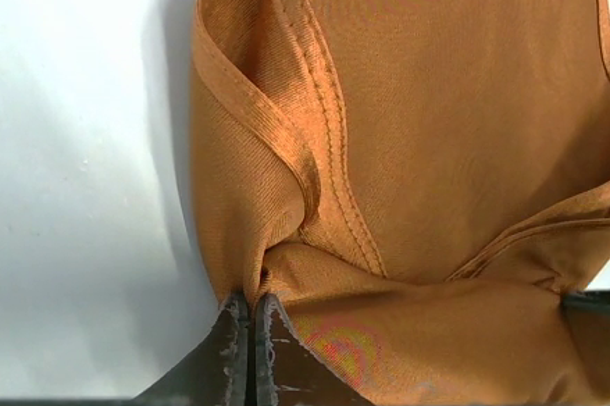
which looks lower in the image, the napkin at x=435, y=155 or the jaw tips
The jaw tips
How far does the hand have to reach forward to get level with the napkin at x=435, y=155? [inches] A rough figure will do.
3 inches
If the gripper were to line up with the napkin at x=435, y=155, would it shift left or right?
Right
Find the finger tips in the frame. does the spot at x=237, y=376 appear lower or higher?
Lower
